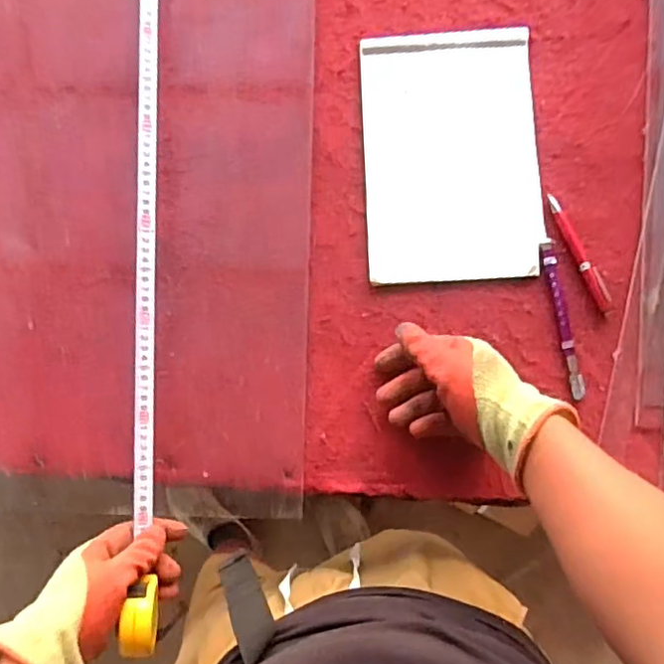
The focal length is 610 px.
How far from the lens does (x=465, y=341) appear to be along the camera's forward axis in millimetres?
603

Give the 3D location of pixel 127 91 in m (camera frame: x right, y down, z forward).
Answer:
(-0.220, -0.246, 0.703)

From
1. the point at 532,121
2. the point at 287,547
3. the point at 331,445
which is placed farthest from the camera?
the point at 287,547

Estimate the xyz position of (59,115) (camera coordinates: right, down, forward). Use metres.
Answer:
(-0.294, -0.221, 0.696)

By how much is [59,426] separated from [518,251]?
1.716ft

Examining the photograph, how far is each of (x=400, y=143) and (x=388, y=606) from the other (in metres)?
0.486

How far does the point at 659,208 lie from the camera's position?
2.242 ft

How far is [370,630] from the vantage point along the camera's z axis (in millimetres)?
385

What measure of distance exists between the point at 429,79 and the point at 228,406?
414mm

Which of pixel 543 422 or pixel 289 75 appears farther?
pixel 289 75

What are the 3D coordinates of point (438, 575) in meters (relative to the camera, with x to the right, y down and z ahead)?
(0.113, 0.261, 0.613)

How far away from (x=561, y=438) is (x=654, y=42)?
1.559ft

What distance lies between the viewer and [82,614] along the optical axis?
46.9 cm

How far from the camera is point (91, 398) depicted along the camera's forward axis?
0.647 m

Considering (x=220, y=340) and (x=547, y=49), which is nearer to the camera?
(x=220, y=340)

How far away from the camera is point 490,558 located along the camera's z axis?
1.250 m

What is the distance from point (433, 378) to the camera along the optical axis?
56.8 cm

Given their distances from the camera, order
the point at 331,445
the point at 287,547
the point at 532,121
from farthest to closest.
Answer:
the point at 287,547, the point at 532,121, the point at 331,445

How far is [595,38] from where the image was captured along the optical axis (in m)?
0.736

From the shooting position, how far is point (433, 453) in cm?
61.0

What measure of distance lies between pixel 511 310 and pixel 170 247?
0.368m

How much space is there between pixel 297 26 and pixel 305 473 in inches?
19.15

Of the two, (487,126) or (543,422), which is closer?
(543,422)
